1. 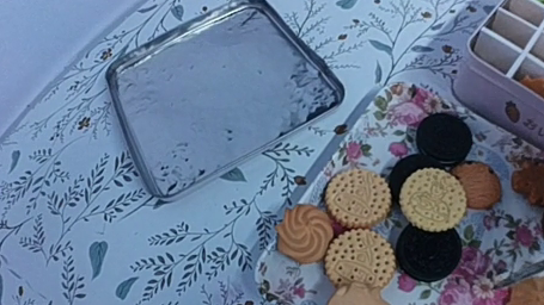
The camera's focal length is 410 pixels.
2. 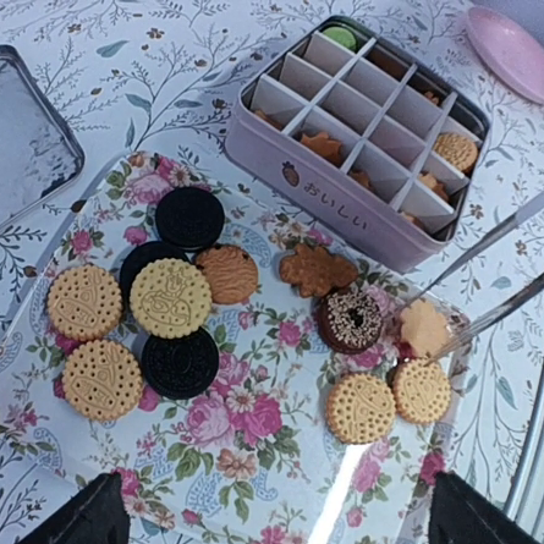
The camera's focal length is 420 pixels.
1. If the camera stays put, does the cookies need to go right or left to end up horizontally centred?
right
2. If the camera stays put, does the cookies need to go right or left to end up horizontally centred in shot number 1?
left
